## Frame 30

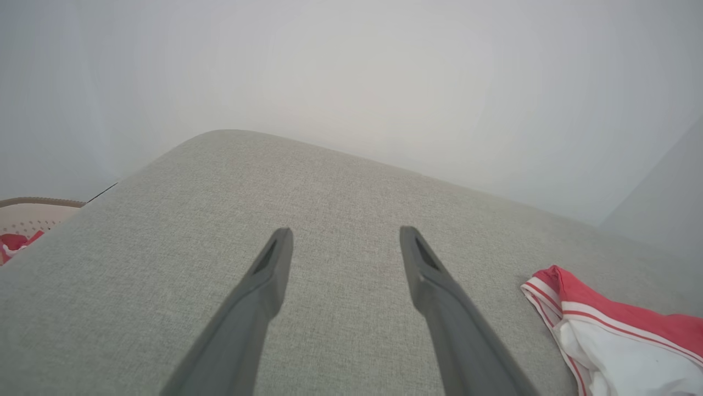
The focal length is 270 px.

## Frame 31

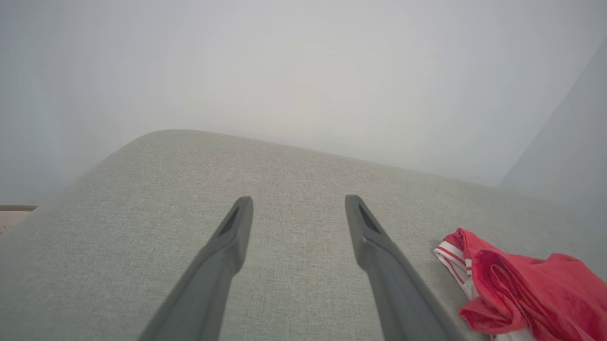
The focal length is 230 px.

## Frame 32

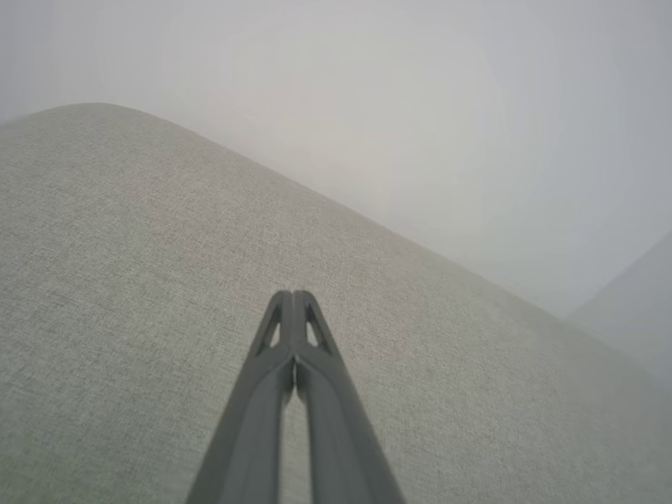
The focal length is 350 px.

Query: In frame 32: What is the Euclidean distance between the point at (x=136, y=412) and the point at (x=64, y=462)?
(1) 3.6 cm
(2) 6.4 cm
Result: 1
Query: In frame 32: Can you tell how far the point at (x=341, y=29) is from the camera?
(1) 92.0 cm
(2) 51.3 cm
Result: 2
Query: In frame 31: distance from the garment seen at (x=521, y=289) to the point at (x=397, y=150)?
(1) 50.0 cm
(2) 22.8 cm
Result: 1
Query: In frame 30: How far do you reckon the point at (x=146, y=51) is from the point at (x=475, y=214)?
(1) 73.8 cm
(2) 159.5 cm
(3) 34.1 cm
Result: 1
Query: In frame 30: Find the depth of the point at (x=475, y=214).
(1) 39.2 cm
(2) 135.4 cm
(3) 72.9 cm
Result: 1
